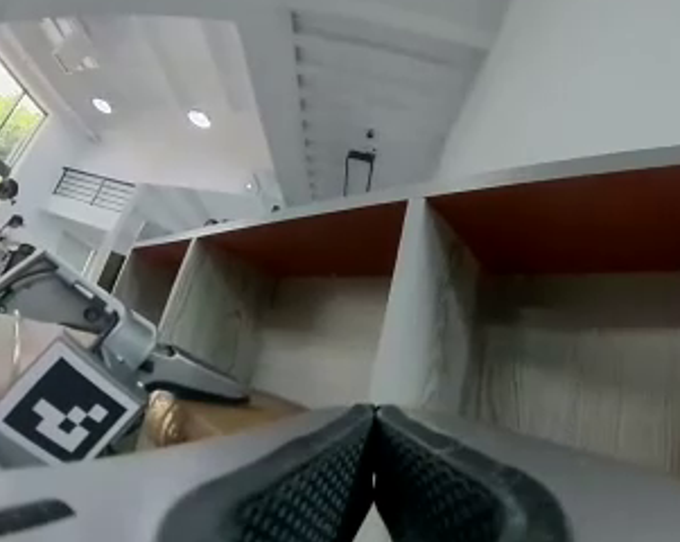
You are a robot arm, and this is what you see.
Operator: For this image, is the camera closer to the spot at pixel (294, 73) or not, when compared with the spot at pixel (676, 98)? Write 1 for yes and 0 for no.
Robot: 0
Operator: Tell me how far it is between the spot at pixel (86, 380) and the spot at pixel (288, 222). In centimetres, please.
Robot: 19.4
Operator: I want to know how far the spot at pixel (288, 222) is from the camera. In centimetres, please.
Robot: 29.6
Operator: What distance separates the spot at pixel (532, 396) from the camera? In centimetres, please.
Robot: 21.8
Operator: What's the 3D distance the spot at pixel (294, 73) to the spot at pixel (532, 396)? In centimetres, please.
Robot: 227.8
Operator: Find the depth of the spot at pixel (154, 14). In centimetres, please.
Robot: 151.3
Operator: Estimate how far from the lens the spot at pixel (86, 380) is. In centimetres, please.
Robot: 14.4
